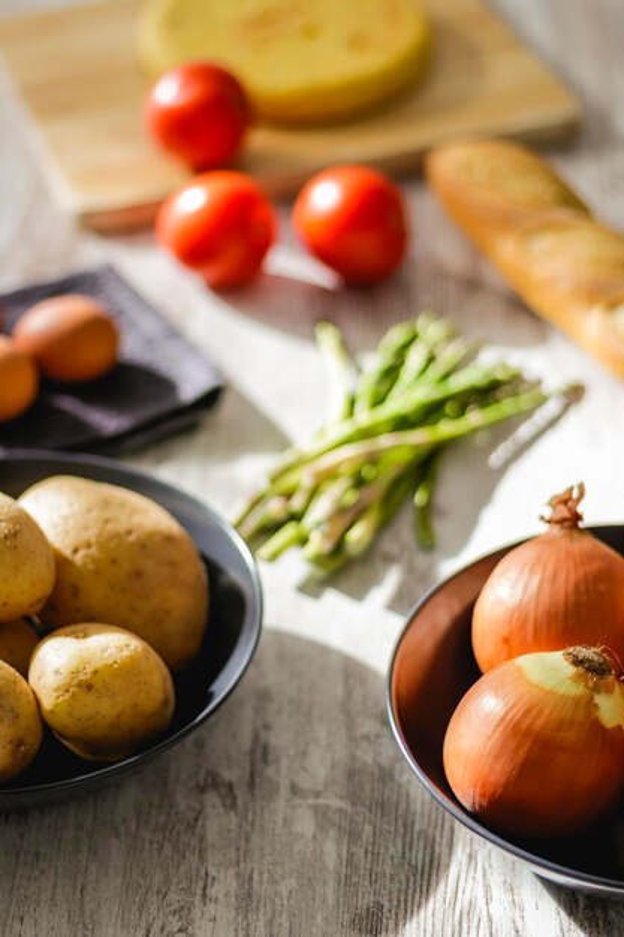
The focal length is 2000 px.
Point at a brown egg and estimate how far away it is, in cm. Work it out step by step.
Position in the image: (69, 337)
Edge pixels: (17, 322), (115, 352)
Size in the image = √((115 − 17)² + (352 − 322)²) = 102 px
True size ≈ 5.7 cm
Depth = focal length × true size / size in the image = 2000 × 5.7 / 102 = 111.8 cm
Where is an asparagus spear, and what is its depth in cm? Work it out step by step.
Position in the image: (383, 439)
Edge pixels: (261, 550), (473, 355)
Size in the image = √((473 − 261)² + (550 − 355)²) = 288 px
True size ≈ 15.4 cm
Depth = focal length × true size / size in the image = 2000 × 15.4 / 288 = 106.9 cm
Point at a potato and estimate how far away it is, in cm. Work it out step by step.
Position in the image: (121, 565)
Edge pixels: (38, 484), (201, 641)
Size in the image = √((201 − 38)² + (641 − 484)²) = 226 px
True size ≈ 10.2 cm
Depth = focal length × true size / size in the image = 2000 × 10.2 / 226 = 90.3 cm
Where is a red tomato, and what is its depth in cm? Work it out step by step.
Position in the image: (219, 226)
Edge pixels: (169, 198), (265, 253)
Size in the image = √((265 − 169)² + (253 − 198)²) = 111 px
True size ≈ 6.6 cm
Depth = focal length × true size / size in the image = 2000 × 6.6 / 111 = 118.9 cm
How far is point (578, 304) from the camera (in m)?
1.124
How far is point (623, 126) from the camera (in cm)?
139.1
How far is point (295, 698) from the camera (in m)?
0.944
